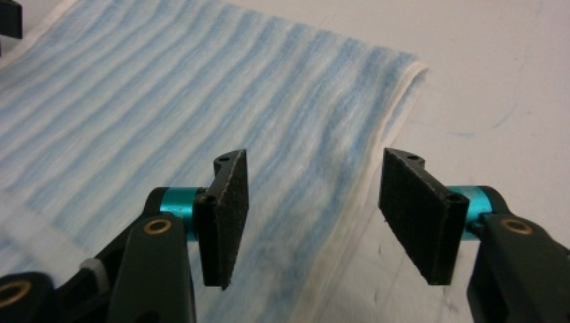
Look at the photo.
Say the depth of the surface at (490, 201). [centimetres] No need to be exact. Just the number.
7
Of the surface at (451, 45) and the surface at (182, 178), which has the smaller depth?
surface at (182, 178)
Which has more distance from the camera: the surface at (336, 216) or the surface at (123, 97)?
surface at (123, 97)
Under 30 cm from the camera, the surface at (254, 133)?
Yes
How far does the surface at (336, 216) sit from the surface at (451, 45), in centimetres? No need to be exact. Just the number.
15
